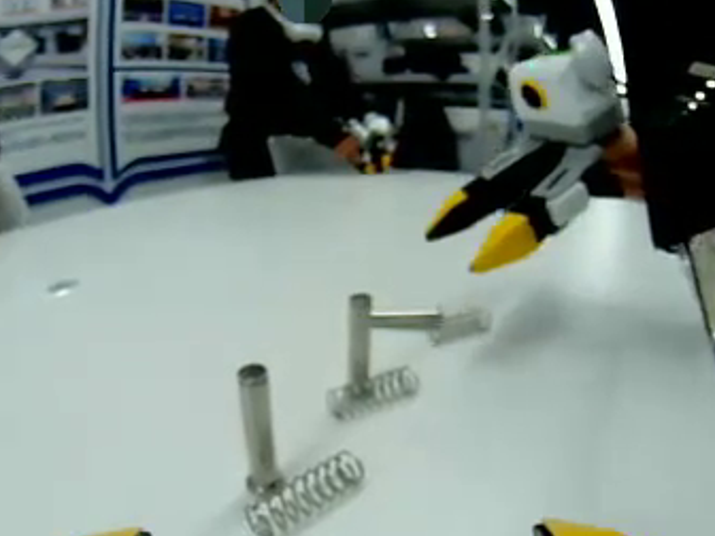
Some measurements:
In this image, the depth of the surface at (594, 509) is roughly 158mm.
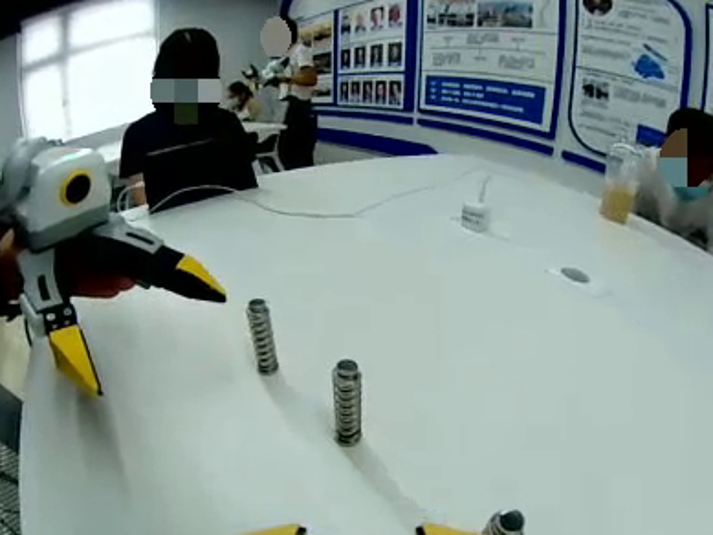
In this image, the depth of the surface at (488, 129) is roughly 2414mm.
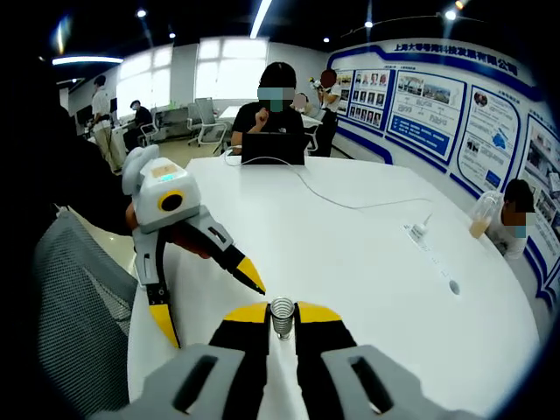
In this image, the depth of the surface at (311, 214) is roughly 412mm.
